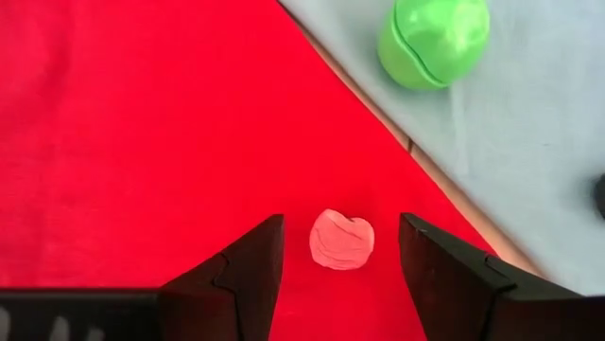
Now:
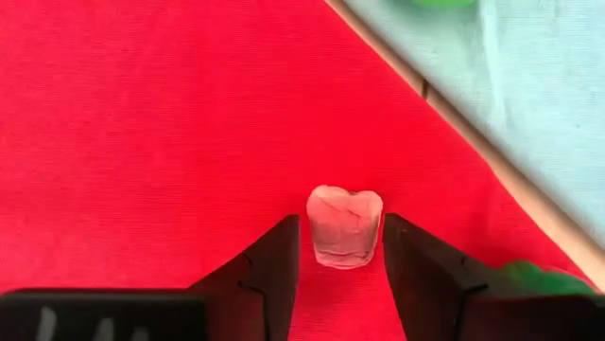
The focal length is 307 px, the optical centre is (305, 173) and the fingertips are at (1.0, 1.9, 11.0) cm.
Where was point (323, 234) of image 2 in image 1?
[327, 244]
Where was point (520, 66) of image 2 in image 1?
[480, 133]
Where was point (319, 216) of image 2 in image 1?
[323, 233]
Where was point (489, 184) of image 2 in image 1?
[454, 217]
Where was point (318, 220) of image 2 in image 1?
[323, 233]
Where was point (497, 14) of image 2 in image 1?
[463, 96]
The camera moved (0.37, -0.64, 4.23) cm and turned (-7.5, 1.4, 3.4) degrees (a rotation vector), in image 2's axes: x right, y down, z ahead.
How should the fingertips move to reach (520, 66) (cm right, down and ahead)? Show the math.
Same point in image 1: (480, 133)
Lens distortion: small
Corrected for the turn = (480, 133) rotated by (7.5, -1.4, -3.4) degrees = (471, 82)
Disparity in x = 471 - 520 = -49 px
Pixels from centre = 471 - 305 = 166 px
Depth = (focal length * move right - pixels from centre * move ahead) / disparity = (307 * 0.37 - 166 * 4.23) / (-49) = (113.59 - 702.18) / (-49) = -588.59 / (-49) = 12.0 cm
Right of the camera = (x - centre x) * depth / focal length = (520 - 305) * 12.0 / 307 = 8.4 cm
Down from the camera = (y - centre y) * depth / focal length = (66 - 173) * 12.0 / 307 = -4.2 cm
From the fingertips = (right, down, depth) - fingertips = (8.4, -4.2, 12.0) - (1.0, 1.9, 11.0) = (7.4, -6.1, 1.0) cm
Would the fingertips close on that exact spot? no
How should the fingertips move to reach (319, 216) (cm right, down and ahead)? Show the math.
Same point in image 1: (323, 233)
Lens distortion: small
Corrected for the turn = (323, 233) rotated by (7.5, -1.4, -3.4) degrees = (318, 191)
Disparity in y = 191 - 216 = -25 px
Pixels from centre = 191 - 173 = 18 px
Depth = (focal length * move down - pixels from centre * move ahead) / disparity = (307 * (-0.64) - 18 * 4.23) / (-25) = (-196.48 - 76.14) / (-25) = -272.62 / (-25) = 10.9 cm
Right of the camera = (x - centre x) * depth / focal length = (319 - 305) * 10.9 / 307 = 0.5 cm
Down from the camera = (y - centre y) * depth / focal length = (216 - 173) * 10.9 / 307 = 1.5 cm
From the fingertips = (right, down, depth) - fingertips = (0.5, 1.5, 10.9) - (1.0, 1.9, 11.0) = (-0.5, -0.4, -0.1) cm
Would the fingertips close on that exact spot? yes
